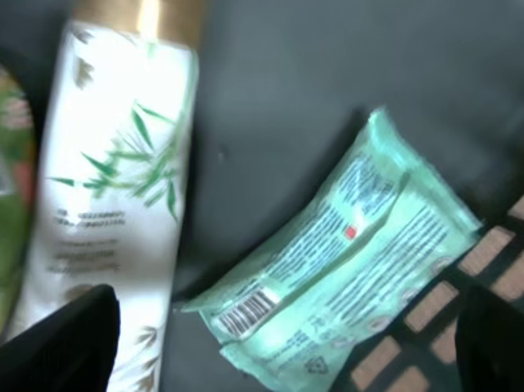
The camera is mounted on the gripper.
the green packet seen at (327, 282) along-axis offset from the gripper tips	7 cm
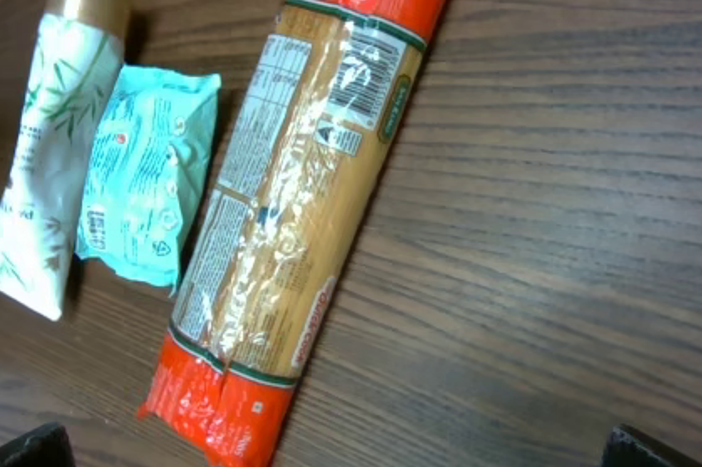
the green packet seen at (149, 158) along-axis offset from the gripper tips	24 cm
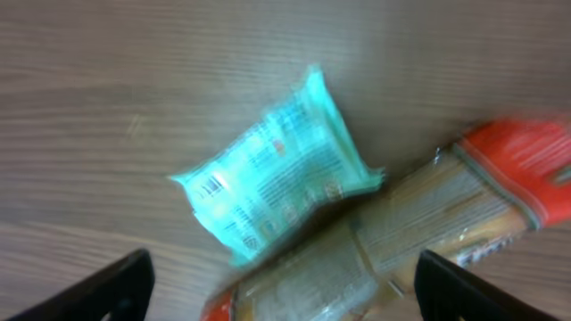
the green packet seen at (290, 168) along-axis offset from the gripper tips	10 cm
